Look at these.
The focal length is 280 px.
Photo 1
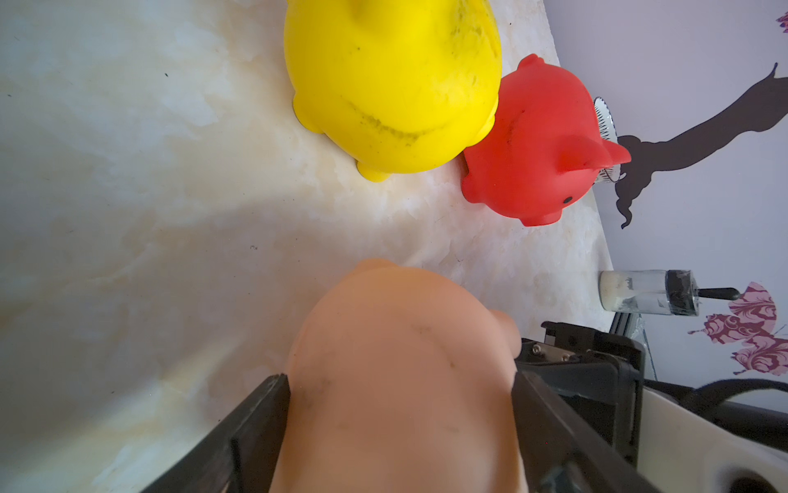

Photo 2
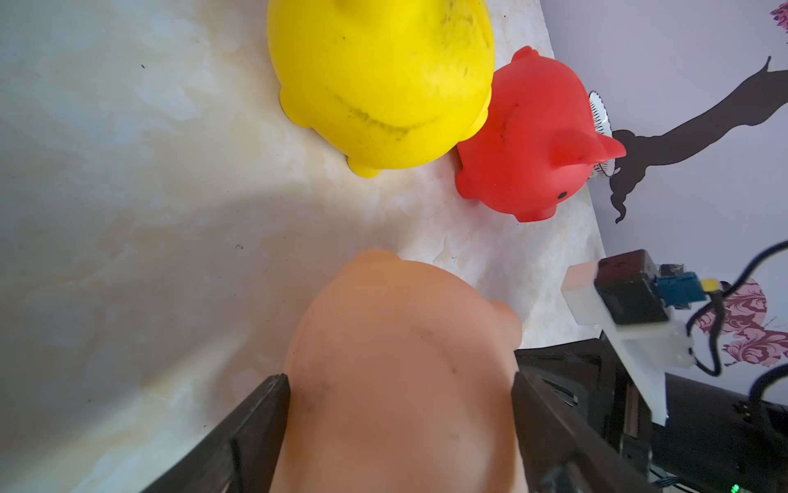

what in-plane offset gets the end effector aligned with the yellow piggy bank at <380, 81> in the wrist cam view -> 0.3 in left and 3.5 in up to line up with the yellow piggy bank at <380, 81>.
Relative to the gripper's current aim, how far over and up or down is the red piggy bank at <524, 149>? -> Roughly 3.6 in right and 2.0 in up.
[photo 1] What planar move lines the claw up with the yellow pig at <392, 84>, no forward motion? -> Roughly 0.1 in left and 3.5 in up.
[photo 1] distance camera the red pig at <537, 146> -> Looks like 7.7 in.
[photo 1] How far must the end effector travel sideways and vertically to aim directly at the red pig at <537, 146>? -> Adjust 4.0 in right and 2.1 in up.
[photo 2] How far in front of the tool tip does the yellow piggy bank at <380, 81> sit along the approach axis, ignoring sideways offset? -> Around 2.4 in forward.
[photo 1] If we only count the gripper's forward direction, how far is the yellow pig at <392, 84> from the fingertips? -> That'd be 2.5 in.
